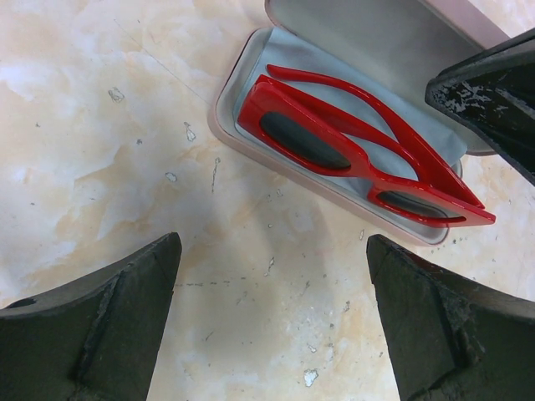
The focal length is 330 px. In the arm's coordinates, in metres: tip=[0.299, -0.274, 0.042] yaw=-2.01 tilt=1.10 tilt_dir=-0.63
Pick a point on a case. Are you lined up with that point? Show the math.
Case: at (399, 42)
Going straight down, the gripper lands at: (256, 246)
Error right in the image ≈ 0.050 m
Error up in the image ≈ 0.092 m
Image right, in the arm's axes = (cos(yaw), sin(yaw)) = (cos(-2.01), sin(-2.01)) = (-0.425, -0.905)
Image up, in the arm's axes = (-sin(yaw), cos(yaw)) = (0.905, -0.425)
Move = error right × image right + error up × image up = 0.050 × (-0.425, -0.905) + 0.092 × (0.905, -0.425) = (0.062, -0.084) m
New position = tip + move = (0.299, -0.274) + (0.062, -0.084) = (0.361, -0.358) m
Length of the move = √(0.062² + (-0.084)²) = 0.104 m
Lined up (within 0.02 m)? 0.104 ≥ 0.02, so no
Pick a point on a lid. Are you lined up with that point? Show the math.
Lid: at (379, 39)
Going straight down, the gripper lands at: (256, 246)
Error right in the image ≈ 0.043 m
Error up in the image ≈ 0.096 m
Image right, in the arm's axes = (cos(yaw), sin(yaw)) = (cos(-2.01), sin(-2.01)) = (-0.425, -0.905)
Image up, in the arm's axes = (-sin(yaw), cos(yaw)) = (0.905, -0.425)
Move = error right × image right + error up × image up = 0.043 × (-0.425, -0.905) + 0.096 × (0.905, -0.425) = (0.069, -0.080) m
New position = tip + move = (0.299, -0.274) + (0.069, -0.080) = (0.368, -0.354) m
Length of the move = √(0.069² + (-0.080)²) = 0.106 m
Lined up (within 0.02 m)? 0.106 ≥ 0.02, so no
